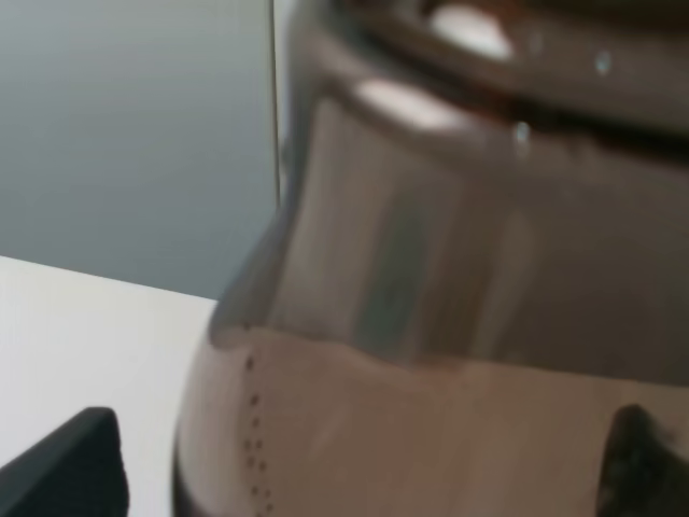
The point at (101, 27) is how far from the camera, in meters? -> 0.355 meters
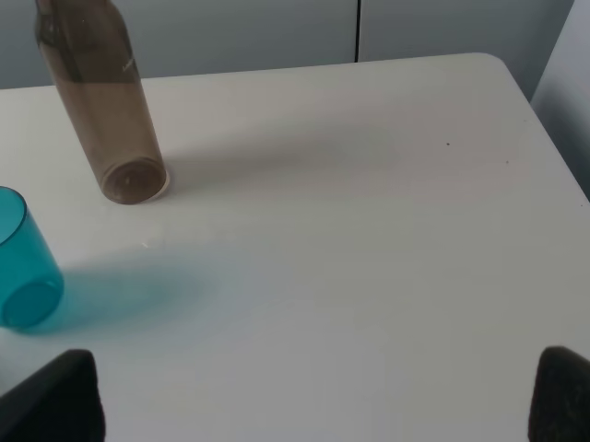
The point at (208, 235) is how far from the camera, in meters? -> 0.475 meters
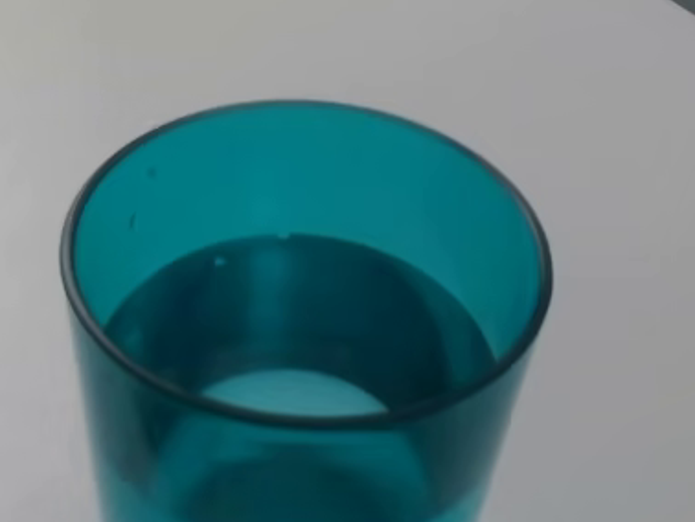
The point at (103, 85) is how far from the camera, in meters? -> 0.327 meters
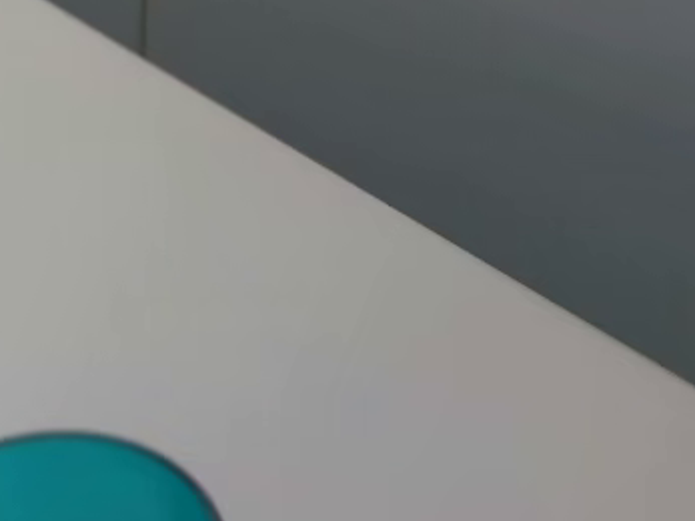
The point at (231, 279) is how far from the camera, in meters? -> 0.419 meters
